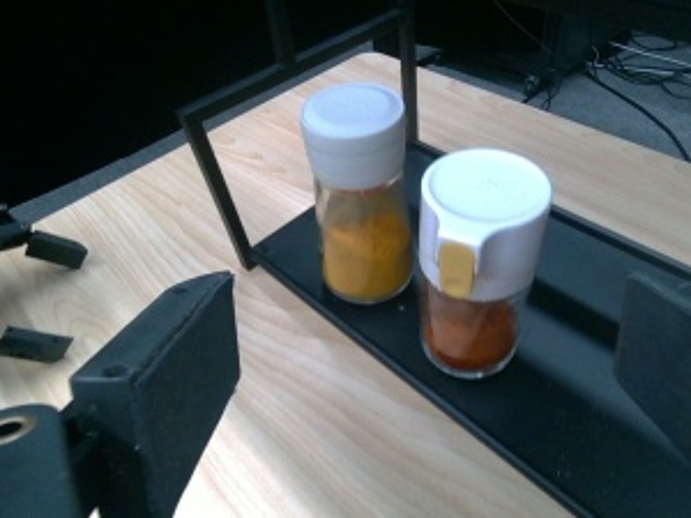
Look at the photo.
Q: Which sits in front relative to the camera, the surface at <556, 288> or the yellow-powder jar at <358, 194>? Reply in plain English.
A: The yellow-powder jar at <358, 194>, I think.
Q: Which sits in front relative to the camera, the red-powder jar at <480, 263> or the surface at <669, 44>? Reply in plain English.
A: The red-powder jar at <480, 263>, I think.
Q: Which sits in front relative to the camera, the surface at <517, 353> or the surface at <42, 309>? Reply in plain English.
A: The surface at <517, 353>, I think.
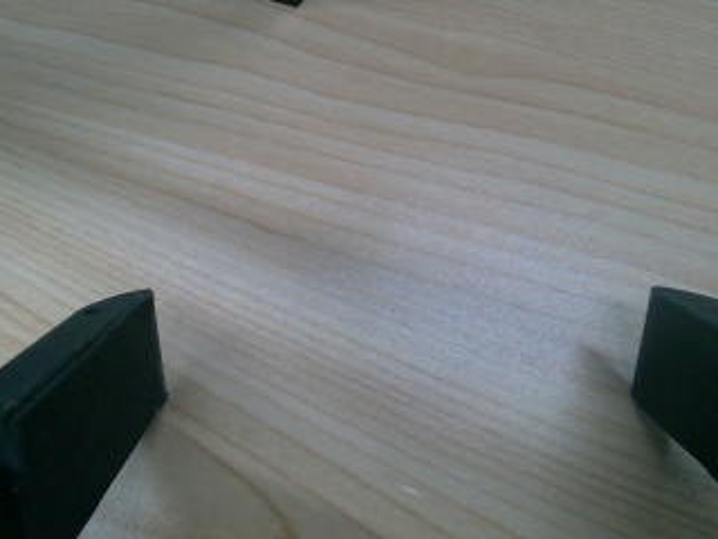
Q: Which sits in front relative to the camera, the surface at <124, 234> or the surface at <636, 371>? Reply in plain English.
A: The surface at <636, 371>, I think.
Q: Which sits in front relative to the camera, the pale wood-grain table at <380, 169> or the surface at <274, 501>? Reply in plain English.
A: The surface at <274, 501>, I think.
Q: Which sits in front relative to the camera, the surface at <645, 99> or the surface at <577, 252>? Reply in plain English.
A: The surface at <577, 252>, I think.
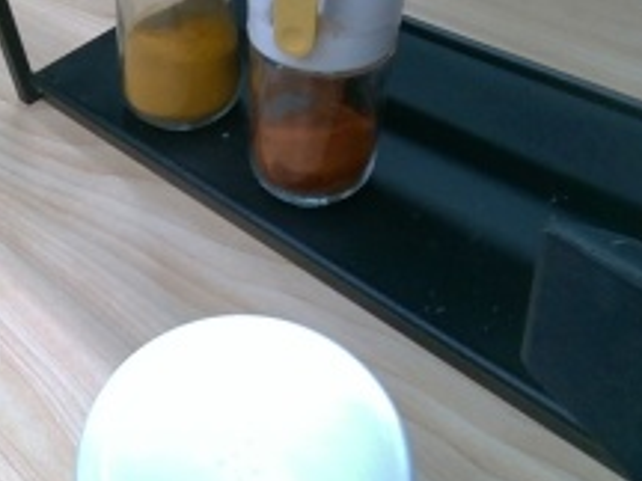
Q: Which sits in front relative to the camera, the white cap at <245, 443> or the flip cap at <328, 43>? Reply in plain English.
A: The white cap, I think.
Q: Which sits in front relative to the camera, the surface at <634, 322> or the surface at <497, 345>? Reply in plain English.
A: The surface at <634, 322>, I think.
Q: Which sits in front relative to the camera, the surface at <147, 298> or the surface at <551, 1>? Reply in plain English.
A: The surface at <147, 298>, I think.
